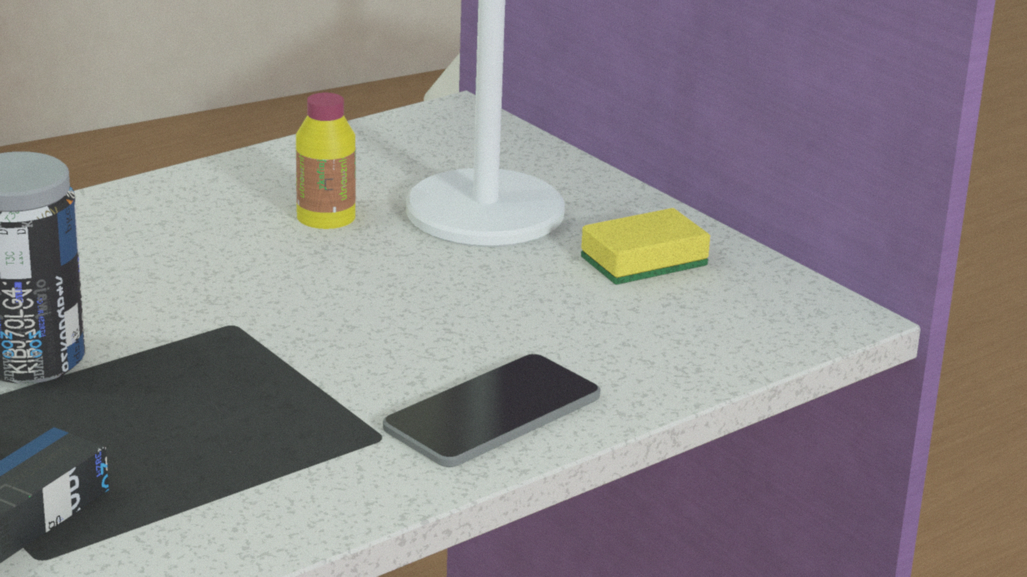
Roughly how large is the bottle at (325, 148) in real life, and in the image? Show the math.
True size ~ 11.3 cm
Edges: (325, 93), (325, 228)
Apparent size = 228 - 93 = 135 px
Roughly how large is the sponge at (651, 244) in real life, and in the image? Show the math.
True size ~ 10.3 cm
Edges: (584, 258), (708, 233)
Apparent size = sqrt((708 - 584)**2 + (258 - 233)**2) = 126 px
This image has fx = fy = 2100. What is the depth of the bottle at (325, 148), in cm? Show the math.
Distance from the camera = focal length * true size / apparent size = 2100 * 11.3 / 135 = 175.8 cm
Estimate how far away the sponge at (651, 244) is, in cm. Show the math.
Distance from the camera = focal length * true size / apparent size = 2100 * 10.3 / 126 = 171.7 cm
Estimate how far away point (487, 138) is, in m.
1.748
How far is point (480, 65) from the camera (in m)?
1.722
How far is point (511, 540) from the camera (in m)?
2.188
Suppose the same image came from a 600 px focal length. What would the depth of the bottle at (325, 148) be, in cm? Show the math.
Distance from the camera = focal length * true size / apparent size = 600 * 11.3 / 135 = 50.2 cm
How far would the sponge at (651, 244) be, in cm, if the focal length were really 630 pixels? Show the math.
Distance from the camera = focal length * true size / apparent size = 630 * 10.3 / 126 = 51.5 cm
